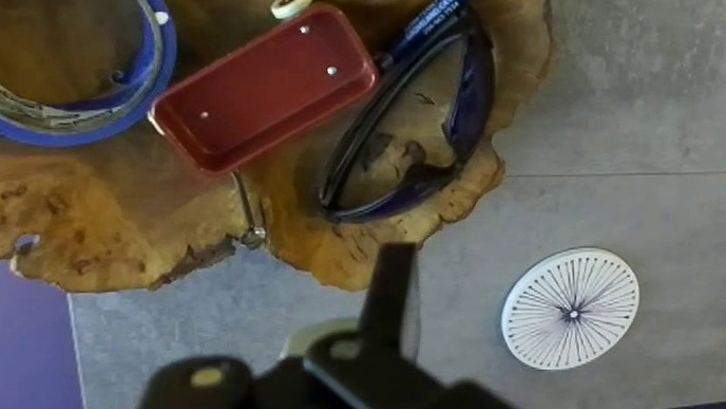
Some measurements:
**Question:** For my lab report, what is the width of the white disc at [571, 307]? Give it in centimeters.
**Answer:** 10.4 centimetres

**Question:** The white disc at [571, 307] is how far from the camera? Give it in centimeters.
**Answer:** 54.9 centimetres

